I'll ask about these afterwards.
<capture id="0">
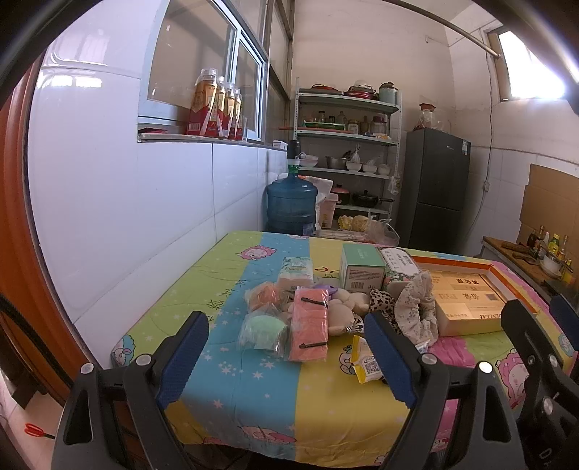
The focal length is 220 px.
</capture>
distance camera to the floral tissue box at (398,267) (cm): 34
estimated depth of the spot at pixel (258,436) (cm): 18
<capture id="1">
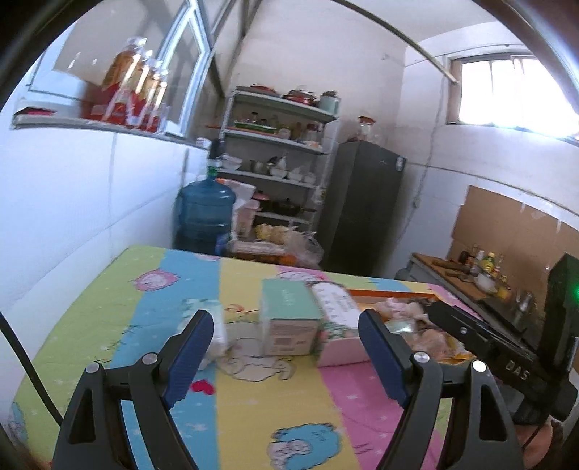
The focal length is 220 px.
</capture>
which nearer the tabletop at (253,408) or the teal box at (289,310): tabletop
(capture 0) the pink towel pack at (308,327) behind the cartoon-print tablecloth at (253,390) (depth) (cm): 5
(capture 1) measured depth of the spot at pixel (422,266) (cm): 118
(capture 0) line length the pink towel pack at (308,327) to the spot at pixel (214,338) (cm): 13
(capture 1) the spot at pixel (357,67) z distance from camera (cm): 185
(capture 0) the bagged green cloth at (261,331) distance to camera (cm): 24
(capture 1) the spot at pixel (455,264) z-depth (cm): 119
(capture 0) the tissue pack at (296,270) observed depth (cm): 34
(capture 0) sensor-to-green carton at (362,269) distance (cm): 34
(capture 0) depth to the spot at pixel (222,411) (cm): 18
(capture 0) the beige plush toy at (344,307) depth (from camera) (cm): 28
